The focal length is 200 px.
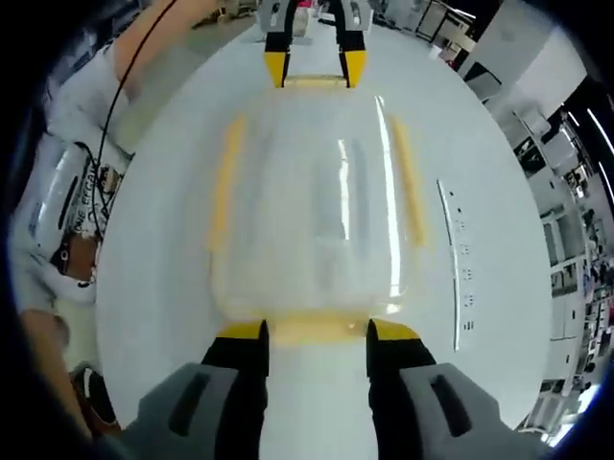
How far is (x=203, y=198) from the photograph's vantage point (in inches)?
9.41

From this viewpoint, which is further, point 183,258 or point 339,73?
point 339,73

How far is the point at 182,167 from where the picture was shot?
250 mm

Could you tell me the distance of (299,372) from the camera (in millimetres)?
189

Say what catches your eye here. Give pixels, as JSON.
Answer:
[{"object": "thin clear strip", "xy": [456, 269]}]

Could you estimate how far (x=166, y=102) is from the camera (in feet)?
0.984

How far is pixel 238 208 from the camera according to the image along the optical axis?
9.34 inches

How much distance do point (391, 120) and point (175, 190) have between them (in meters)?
0.414

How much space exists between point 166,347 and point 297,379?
0.550 feet

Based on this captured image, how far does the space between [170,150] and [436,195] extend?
1.510 feet

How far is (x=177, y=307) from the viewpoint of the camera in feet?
0.621

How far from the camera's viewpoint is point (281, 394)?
6.92 inches

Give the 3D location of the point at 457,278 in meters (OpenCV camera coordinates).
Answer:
(0.217, 0.071, 0.255)

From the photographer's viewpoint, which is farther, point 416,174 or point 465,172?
point 465,172

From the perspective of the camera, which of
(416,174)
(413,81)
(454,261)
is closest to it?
(454,261)

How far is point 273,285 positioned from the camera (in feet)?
0.698

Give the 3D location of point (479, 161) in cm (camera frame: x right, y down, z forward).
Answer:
(41.9, -18.6, 37.6)

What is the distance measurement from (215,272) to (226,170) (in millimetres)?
143
